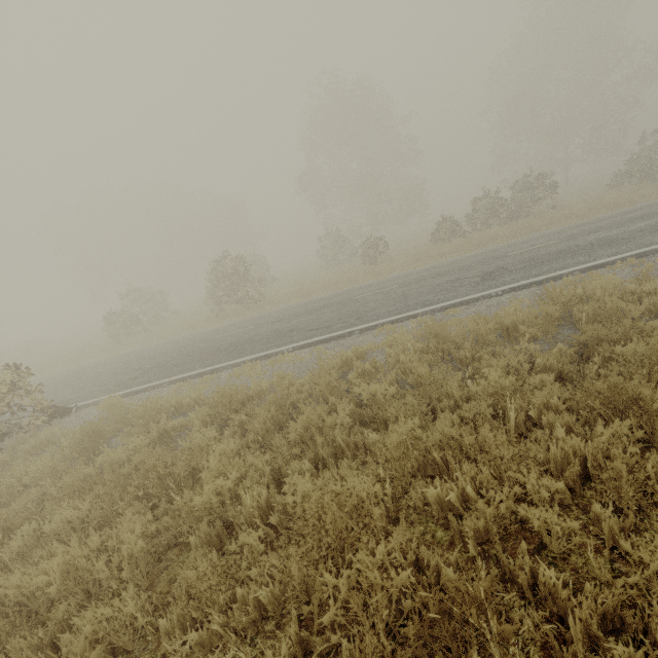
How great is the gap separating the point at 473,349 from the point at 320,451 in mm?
3120

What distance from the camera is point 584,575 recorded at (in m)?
2.50

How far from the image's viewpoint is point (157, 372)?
35.4 feet

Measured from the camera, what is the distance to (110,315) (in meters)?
20.9

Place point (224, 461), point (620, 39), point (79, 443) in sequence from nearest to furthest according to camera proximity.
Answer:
point (224, 461), point (79, 443), point (620, 39)

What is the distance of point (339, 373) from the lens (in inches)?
253

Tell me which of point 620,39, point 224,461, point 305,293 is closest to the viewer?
point 224,461

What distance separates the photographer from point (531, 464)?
10.7 feet

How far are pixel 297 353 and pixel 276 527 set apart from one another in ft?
18.1

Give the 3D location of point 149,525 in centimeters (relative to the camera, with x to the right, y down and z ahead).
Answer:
(-207, 227, 379)

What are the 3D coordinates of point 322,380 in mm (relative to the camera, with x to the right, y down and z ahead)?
(-113, 876, 5551)

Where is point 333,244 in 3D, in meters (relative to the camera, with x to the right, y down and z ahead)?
(0.38, -7.01, 27.20)

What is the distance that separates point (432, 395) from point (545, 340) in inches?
98.9

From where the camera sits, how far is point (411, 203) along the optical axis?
35.0 meters

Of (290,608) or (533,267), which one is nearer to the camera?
(290,608)

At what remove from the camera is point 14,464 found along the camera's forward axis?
7.39m

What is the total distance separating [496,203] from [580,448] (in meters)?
21.0

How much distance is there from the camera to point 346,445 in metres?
4.57

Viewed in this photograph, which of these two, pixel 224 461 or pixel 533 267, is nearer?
pixel 224 461

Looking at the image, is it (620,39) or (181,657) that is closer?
(181,657)

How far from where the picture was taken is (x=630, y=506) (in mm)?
2689

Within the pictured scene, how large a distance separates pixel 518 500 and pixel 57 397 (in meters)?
14.2
